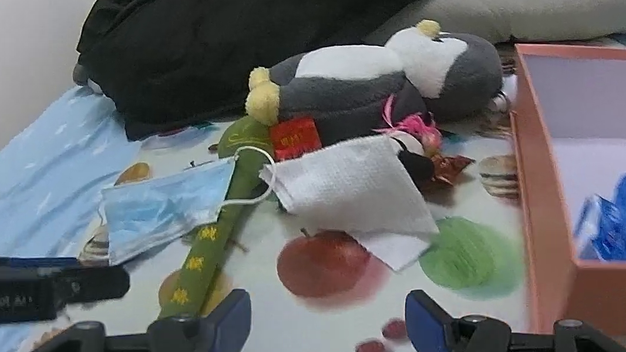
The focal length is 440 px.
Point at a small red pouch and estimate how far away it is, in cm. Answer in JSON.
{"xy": [296, 137], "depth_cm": 46.6}
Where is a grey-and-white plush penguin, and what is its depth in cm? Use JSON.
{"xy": [380, 84], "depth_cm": 47.6}
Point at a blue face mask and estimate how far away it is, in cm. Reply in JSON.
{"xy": [162, 214], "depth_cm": 44.3}
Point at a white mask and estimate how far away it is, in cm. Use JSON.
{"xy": [350, 190], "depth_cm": 37.5}
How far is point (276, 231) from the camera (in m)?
0.43
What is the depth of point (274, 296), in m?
0.36
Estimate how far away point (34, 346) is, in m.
0.34
